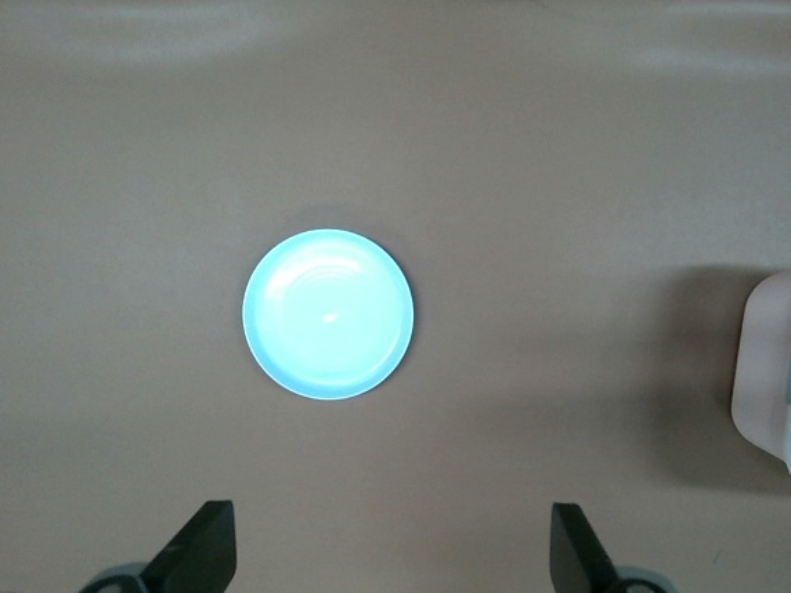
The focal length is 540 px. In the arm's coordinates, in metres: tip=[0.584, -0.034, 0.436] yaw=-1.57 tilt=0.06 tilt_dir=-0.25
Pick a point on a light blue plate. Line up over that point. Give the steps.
Light blue plate: at (328, 297)
Where the gripper would land: (412, 372)
Gap right in the picture ≈ -0.091 m
Gap up in the picture ≈ 0.086 m
Picture right, in the arm's axes = (cos(yaw), sin(yaw)) = (cos(-1.57), sin(-1.57)) = (0.001, -1.000)
Picture up, in the arm's axes = (-sin(yaw), cos(yaw)) = (1.000, 0.001)
Move = gap right * picture right + gap up * picture up = -0.091 * (0.001, -1.000) + 0.086 * (1.000, 0.001) = (0.086, 0.091) m
Target = tip + move = (0.584, -0.034) + (0.086, 0.091) = (0.670, 0.057) m
Distance to move = sqrt(0.086^2 + 0.091^2) = 0.125 m
Lined up before moving (within 0.02 m)? 0.125 >= 0.02, so no
